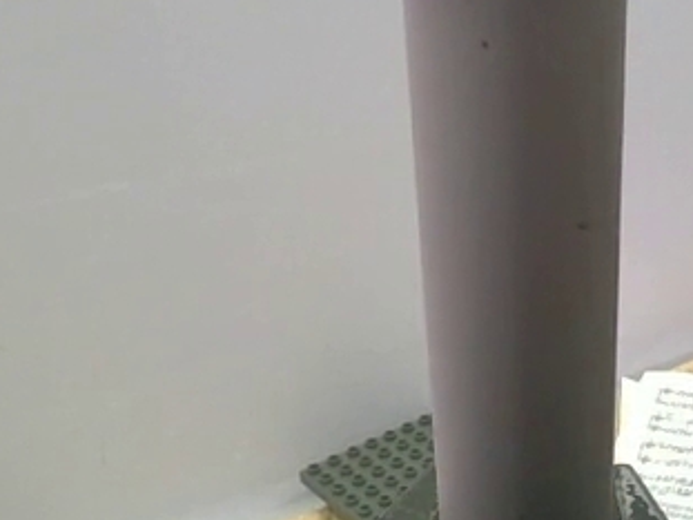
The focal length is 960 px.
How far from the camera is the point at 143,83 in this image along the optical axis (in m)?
0.586

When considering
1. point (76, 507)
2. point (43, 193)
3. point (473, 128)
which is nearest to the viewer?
point (473, 128)

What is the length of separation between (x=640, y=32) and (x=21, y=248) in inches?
17.89

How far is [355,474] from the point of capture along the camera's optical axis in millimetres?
676

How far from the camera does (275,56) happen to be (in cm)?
61.2

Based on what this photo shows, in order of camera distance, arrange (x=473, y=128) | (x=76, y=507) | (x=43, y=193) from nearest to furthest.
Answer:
(x=473, y=128)
(x=43, y=193)
(x=76, y=507)

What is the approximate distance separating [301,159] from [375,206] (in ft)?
0.204

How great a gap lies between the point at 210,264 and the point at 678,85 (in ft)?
1.302

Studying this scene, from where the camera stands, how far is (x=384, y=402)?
0.716m

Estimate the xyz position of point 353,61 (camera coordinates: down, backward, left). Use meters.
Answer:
(-0.125, -0.634, -0.008)

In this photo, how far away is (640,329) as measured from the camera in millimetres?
812

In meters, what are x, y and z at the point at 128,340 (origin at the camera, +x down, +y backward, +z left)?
(0.050, -0.623, 0.126)

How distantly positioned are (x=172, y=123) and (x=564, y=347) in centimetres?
53.0

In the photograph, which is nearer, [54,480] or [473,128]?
[473,128]

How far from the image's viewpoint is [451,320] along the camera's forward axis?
0.091 m

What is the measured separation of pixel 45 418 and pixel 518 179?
574mm

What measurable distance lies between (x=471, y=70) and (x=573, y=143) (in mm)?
11

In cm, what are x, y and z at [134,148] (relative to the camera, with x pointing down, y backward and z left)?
(-6.2, -59.4, 11.4)

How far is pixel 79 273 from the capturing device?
601 millimetres

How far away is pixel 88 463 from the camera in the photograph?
2.079 feet

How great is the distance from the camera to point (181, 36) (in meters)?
0.587

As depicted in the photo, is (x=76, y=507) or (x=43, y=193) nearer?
(x=43, y=193)
